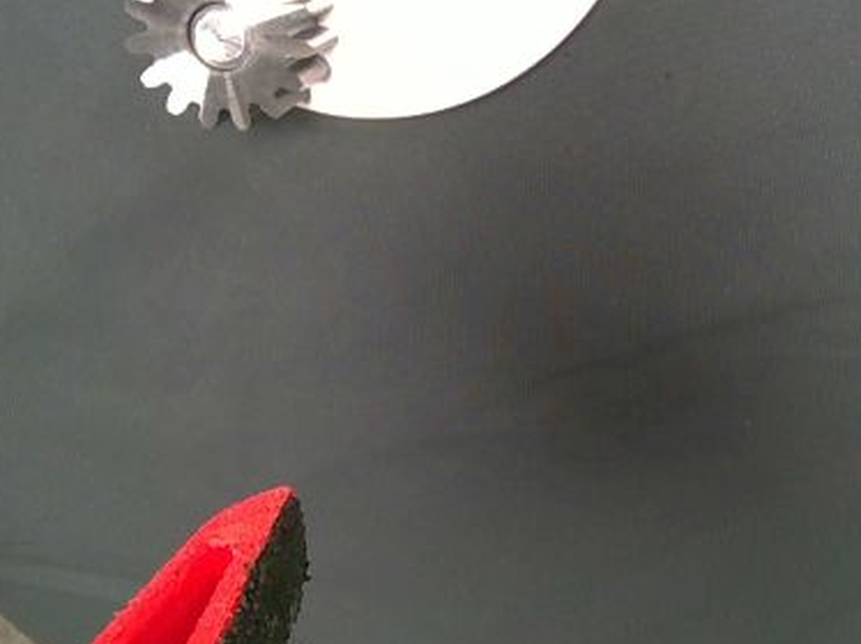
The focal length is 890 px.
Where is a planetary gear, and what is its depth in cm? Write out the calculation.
Location: (238, 40)
Edge pixels: (141, 24), (330, 49)
Size in pixels = √((330 - 141)² + (49 - 24)²) = 191 px
Actual size ≈ 4.3 cm
Distance from the camera = focal length · actual size / size in pixels = 890 · 4.3 / 191 = 20.0 cm
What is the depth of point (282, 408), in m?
0.27
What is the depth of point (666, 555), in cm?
28.4
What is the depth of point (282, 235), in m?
0.25
